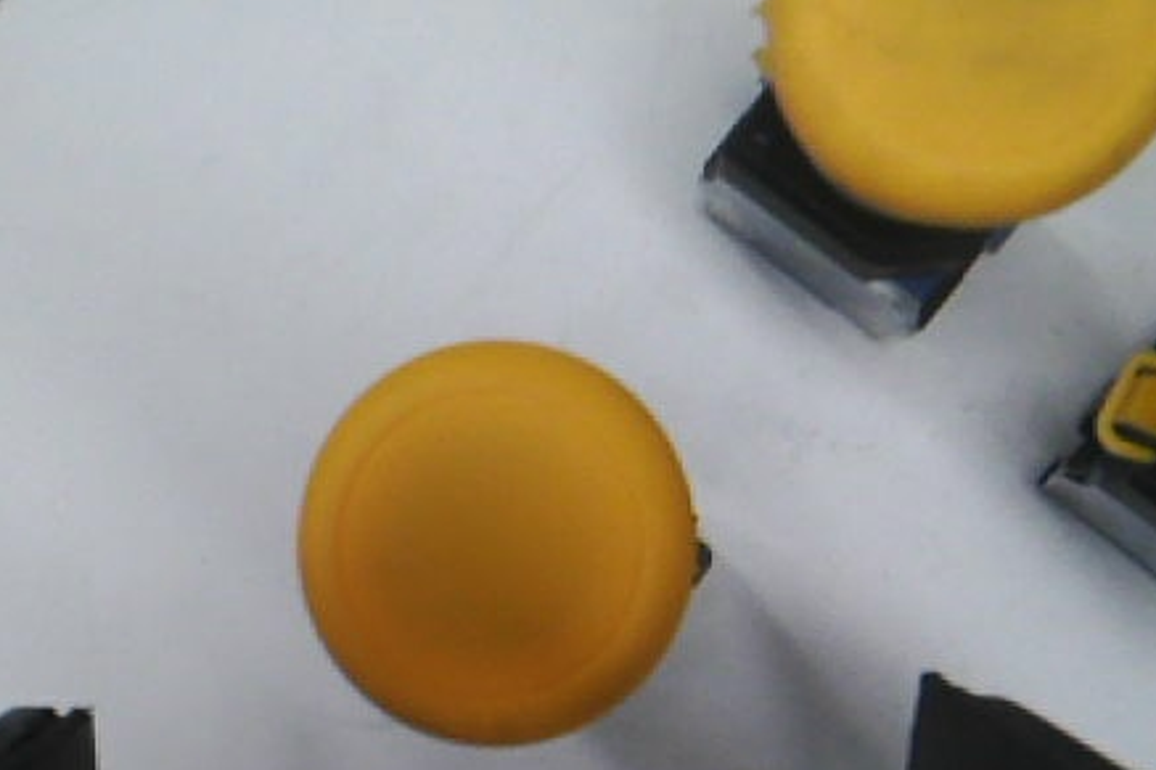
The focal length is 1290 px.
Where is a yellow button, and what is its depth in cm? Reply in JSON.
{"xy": [501, 527], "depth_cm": 12.2}
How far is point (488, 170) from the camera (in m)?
0.198
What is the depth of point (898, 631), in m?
0.191
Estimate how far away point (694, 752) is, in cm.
19.4
